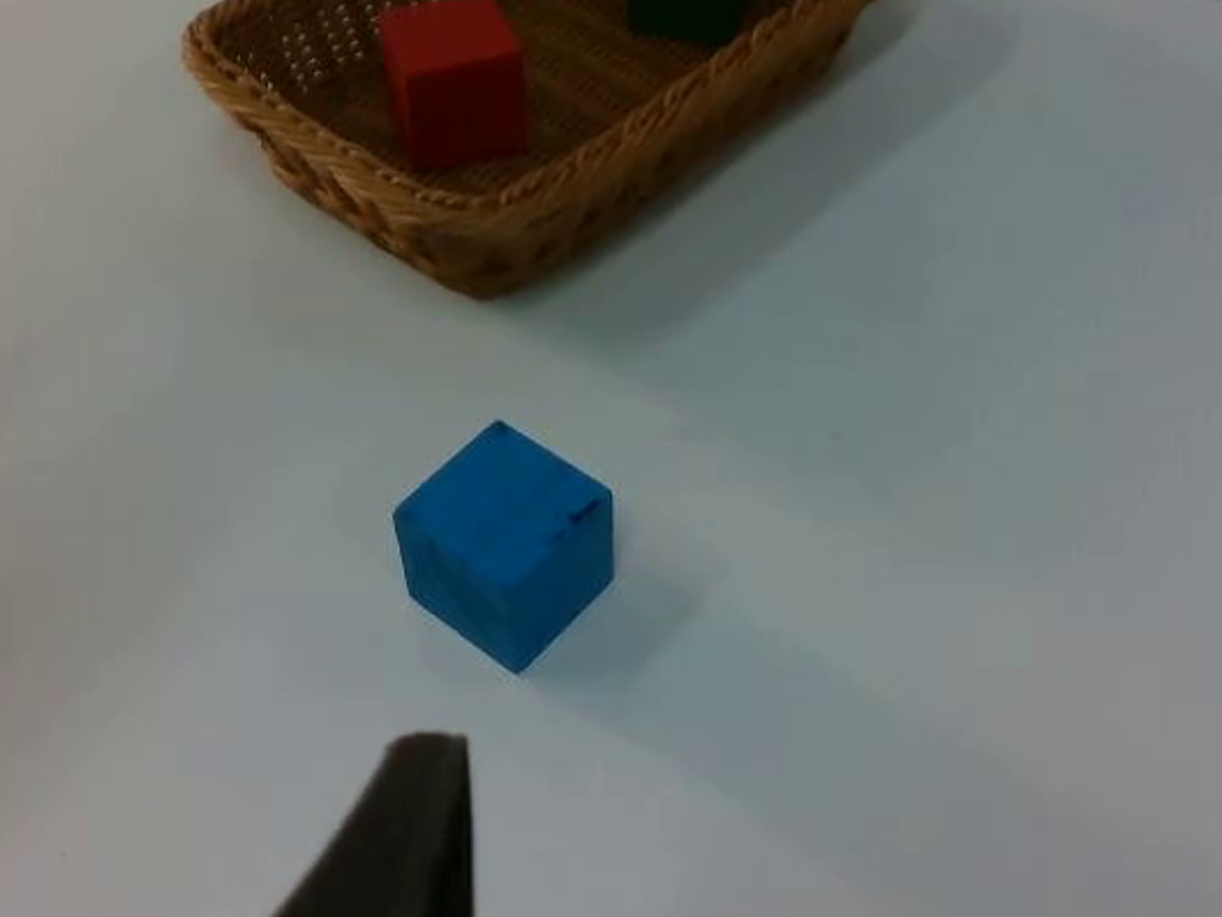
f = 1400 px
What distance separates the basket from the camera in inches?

19.4 inches

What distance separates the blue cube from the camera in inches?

16.5 inches

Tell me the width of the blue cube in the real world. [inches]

2.6 inches

